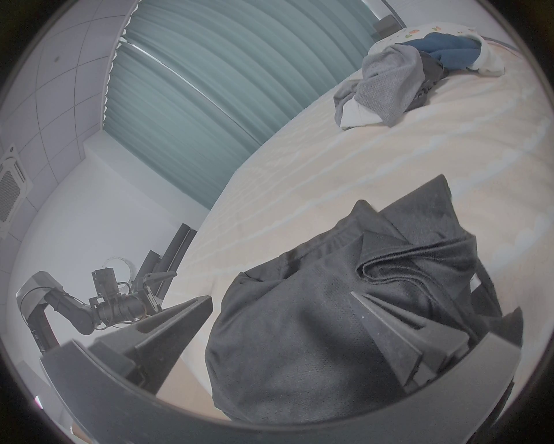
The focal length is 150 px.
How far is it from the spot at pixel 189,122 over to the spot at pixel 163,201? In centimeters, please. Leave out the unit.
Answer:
131.3
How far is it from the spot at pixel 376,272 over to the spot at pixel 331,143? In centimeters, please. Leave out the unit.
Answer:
28.7
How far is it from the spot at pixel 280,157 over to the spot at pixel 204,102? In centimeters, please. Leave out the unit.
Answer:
146.3
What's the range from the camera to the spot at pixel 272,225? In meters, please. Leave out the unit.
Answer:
0.290
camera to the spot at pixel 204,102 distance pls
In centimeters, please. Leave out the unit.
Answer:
123.4
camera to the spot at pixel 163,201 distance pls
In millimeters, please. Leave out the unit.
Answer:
2031
